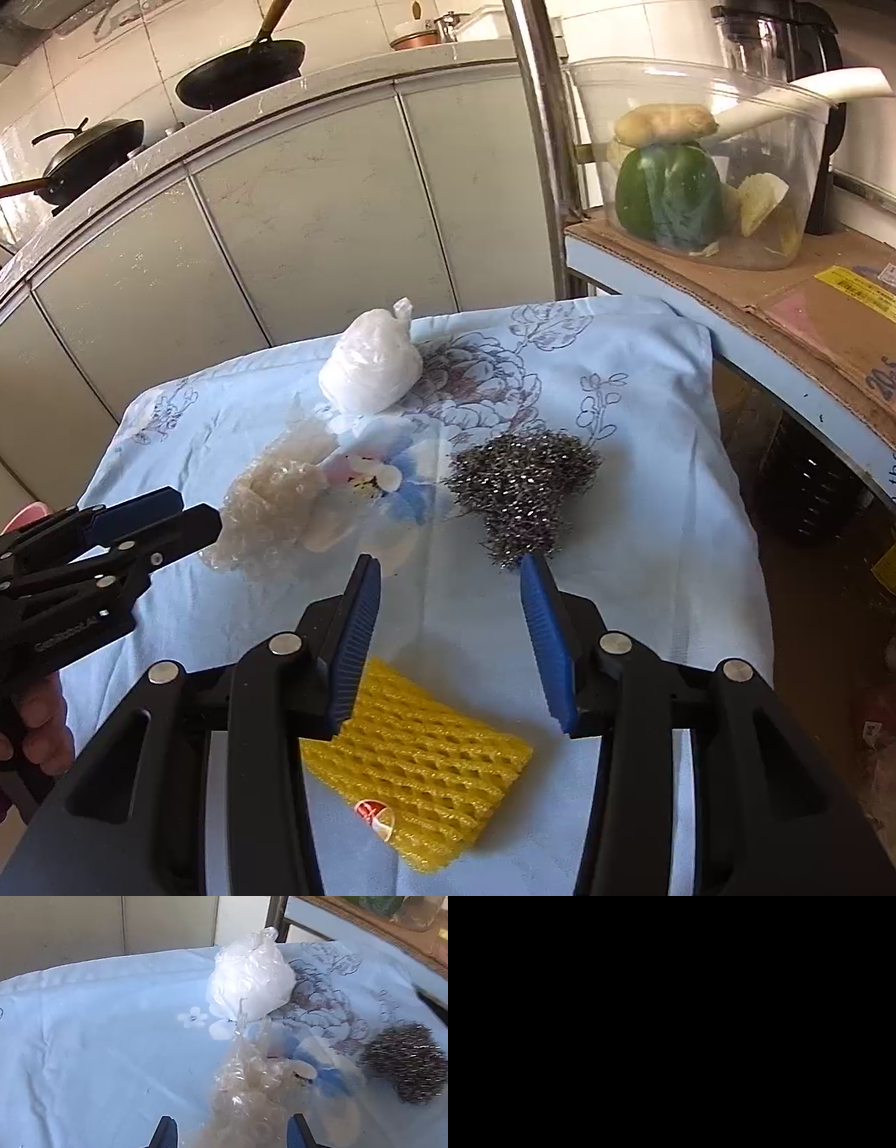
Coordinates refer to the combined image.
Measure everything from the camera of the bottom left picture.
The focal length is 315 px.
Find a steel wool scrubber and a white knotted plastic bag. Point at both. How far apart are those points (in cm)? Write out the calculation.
Steel wool scrubber: at (408, 1063), depth ≈ 19.4 cm
White knotted plastic bag: at (249, 982), depth ≈ 21.0 cm
Offset in the image plane ≈ 12.3 cm
Depth offset = 21.0 - 19.4 = 1.6 cm
Total distance = sqrt(offset in the image plane^2 + depth offset^2) = sqrt(12.3^2 + 1.6^2) = 12.4 cm
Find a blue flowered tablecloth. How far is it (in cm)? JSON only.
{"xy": [32, 1086], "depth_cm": 17.2}
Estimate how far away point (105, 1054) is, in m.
0.20
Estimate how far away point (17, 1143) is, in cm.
14.4
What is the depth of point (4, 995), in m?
0.21
